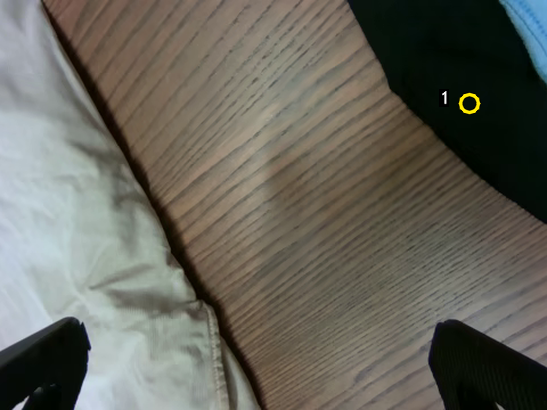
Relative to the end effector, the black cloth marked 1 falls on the right.
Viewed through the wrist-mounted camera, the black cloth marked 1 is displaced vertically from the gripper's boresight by 4.1cm up.
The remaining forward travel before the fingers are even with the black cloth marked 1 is 11.5cm.
